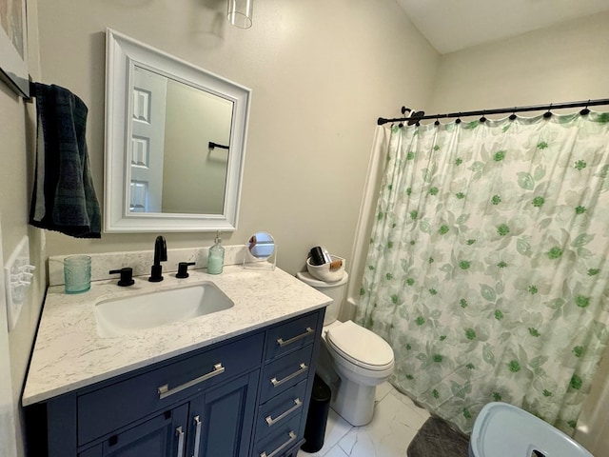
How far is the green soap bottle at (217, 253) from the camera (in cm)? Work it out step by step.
Edges: (218, 232), (214, 274)
True span ≈ 20.9 cm
Span in the image = √((218 − 214)² + (274 − 232)²) = 42 px
Focal length ≈ 250 px
Distance from the camera = focal length × true span / span in the image = 250 × 20.9 / 42 = 124.4 cm
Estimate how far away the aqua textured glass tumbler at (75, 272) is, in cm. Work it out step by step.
Edges: (77, 255), (77, 293)
True span ≈ 13.8 cm
Span in the image = 293 − 255 = 38 px
Distance from the camera = focal length × true span / span in the image = 250 × 13.8 / 38 = 90.8 cm
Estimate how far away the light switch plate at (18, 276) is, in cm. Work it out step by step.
Edges: (28, 237), (7, 322)
True span ≈ 14.8 cm
Span in the image = √((28 − 7)² + (322 − 237)²) = 88 px
Distance from the camera = focal length × true span / span in the image = 250 × 14.8 / 88 = 42.0 cm
